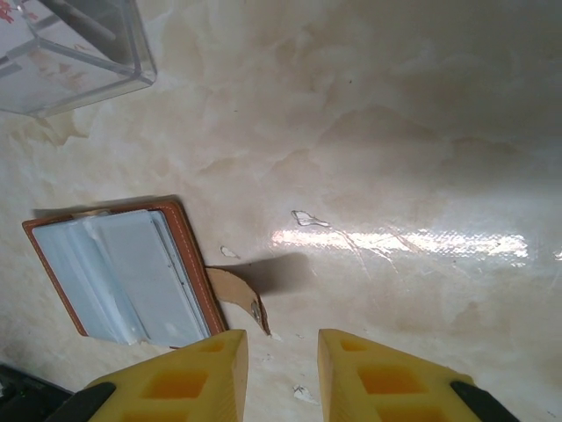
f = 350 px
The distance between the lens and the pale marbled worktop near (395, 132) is 0.120 meters.
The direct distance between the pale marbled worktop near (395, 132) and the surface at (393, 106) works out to 0.009 meters.
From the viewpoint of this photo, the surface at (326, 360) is 0.078 meters away.
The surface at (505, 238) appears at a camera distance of 0.118 meters.
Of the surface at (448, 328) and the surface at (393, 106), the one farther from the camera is the surface at (448, 328).
